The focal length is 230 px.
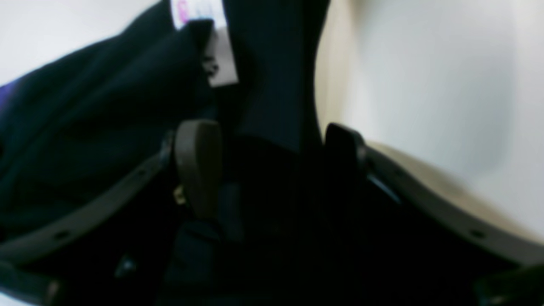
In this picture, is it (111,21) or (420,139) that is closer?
(420,139)

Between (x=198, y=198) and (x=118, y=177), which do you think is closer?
(x=198, y=198)

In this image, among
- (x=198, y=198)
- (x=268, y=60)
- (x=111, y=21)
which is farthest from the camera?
(x=111, y=21)

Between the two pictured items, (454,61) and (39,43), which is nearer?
(454,61)

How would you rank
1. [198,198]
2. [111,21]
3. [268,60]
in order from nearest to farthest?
[198,198] < [268,60] < [111,21]

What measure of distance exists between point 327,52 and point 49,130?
0.16m

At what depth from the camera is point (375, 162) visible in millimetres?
79

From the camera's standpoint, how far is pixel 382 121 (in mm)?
124

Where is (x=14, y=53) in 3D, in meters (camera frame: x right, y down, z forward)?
(-0.191, -0.074, 0.168)

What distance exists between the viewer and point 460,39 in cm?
12.0

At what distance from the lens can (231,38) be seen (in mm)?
116

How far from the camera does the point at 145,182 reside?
0.07 meters

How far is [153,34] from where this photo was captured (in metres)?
0.12

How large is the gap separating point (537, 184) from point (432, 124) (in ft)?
0.19

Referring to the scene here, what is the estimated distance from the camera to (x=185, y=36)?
11.7 centimetres

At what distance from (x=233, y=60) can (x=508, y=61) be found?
0.14 m

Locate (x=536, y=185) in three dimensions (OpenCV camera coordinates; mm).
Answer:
(130, 16, 112)

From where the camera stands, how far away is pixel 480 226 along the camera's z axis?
5.4cm

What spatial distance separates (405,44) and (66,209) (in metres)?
0.21

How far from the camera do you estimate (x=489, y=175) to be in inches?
4.54

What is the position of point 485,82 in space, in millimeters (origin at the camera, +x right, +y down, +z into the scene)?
(108, -36, 117)

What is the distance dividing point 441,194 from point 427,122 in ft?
0.12

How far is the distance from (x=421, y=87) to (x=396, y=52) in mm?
23
